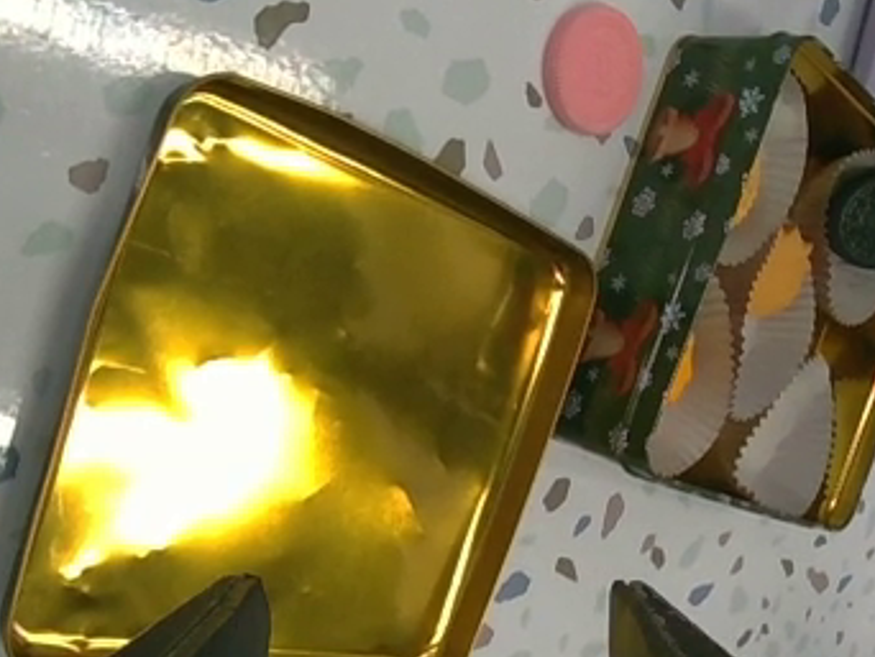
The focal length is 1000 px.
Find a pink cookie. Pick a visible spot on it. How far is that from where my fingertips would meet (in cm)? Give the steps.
Where the fingertips would meet: pixel (434, 595), depth ≈ 14.8 cm
Pink cookie: pixel (594, 57), depth ≈ 35.3 cm
Ahead = object depth − fingertip depth = 35.3 − 14.8 = 20.5 cm
Right of the fingertips ≈ 4.5 cm
Down from the fingertips ≈ -15.7 cm
Total distance = √(ahead² + right² + down²) = √(20.5² + 4.5² + (-15.7)²) = 26.2 cm
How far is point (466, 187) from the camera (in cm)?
32.2
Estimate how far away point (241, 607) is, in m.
0.129
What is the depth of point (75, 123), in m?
0.254
